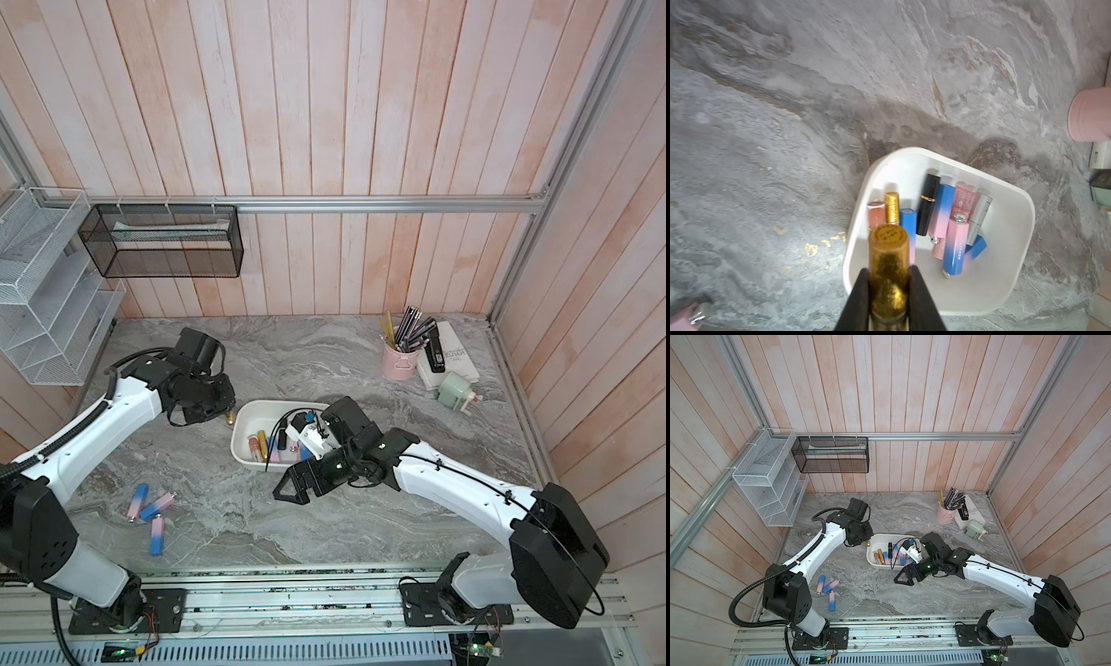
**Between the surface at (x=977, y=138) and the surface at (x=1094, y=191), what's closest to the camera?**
The surface at (x=977, y=138)

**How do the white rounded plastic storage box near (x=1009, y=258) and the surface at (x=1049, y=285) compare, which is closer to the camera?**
The white rounded plastic storage box near (x=1009, y=258)

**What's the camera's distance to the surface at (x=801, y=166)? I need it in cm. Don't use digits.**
Twenty-one centimetres

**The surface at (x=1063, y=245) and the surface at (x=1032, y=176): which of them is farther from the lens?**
The surface at (x=1063, y=245)

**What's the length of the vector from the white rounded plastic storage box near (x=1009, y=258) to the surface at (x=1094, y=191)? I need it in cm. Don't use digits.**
Twenty-nine centimetres

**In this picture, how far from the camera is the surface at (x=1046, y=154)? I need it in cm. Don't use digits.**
Thirty-four centimetres

